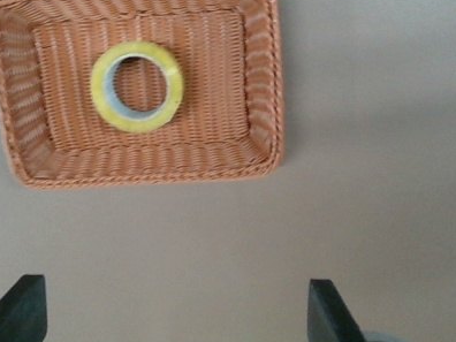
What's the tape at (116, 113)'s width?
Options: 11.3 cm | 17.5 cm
11.3 cm

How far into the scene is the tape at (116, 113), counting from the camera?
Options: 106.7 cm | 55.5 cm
55.5 cm

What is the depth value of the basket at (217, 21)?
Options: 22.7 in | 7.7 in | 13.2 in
22.7 in

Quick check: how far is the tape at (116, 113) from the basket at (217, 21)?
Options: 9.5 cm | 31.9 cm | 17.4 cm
17.4 cm

